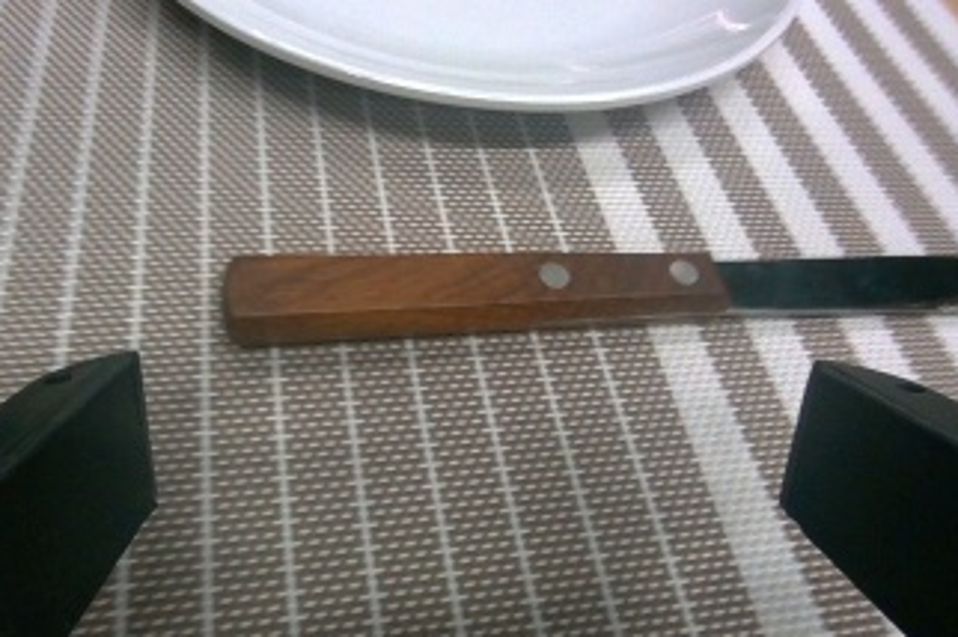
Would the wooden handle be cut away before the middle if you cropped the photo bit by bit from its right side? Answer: No.
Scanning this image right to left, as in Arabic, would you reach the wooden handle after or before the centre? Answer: After.
